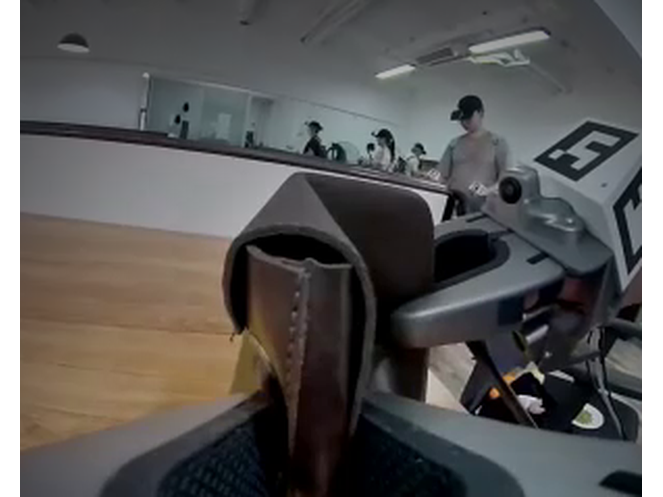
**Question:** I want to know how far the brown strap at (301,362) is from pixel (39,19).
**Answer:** Best guess: 7.00 metres.

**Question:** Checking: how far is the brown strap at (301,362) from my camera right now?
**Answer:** I'd estimate 0.09 metres.

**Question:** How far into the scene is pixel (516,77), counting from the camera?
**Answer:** Somewhere near 4.17 metres.

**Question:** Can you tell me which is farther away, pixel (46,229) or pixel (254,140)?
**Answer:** Pixel (254,140), by depth.

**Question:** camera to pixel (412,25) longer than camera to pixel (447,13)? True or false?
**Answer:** true

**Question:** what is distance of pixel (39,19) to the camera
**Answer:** The camera is 3.21 metres from pixel (39,19).

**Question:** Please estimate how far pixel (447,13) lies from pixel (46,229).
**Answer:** ~4.98 metres

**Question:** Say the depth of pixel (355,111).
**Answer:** Pixel (355,111) sits about 5.60 metres away.

